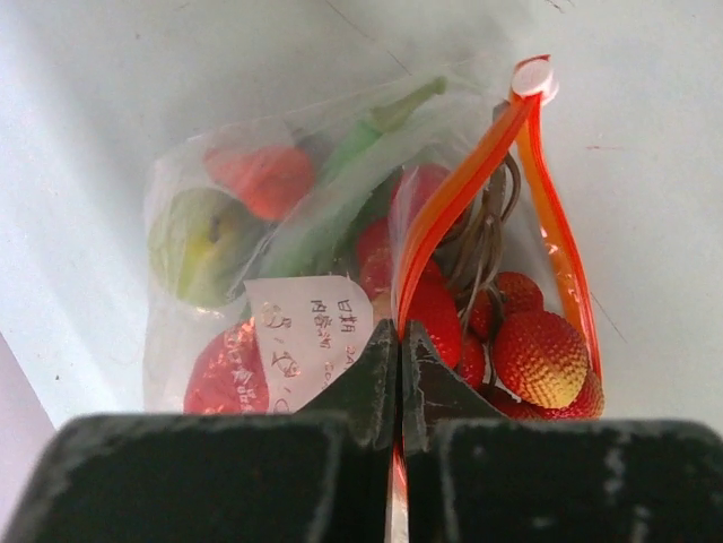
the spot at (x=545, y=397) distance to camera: 17.9 cm
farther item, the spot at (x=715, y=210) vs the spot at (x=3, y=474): the spot at (x=3, y=474)
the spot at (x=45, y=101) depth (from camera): 48.0 cm
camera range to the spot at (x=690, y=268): 19.1 cm
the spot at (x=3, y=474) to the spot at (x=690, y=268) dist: 78.8 cm
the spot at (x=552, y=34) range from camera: 20.3 cm
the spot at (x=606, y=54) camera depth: 19.2 cm
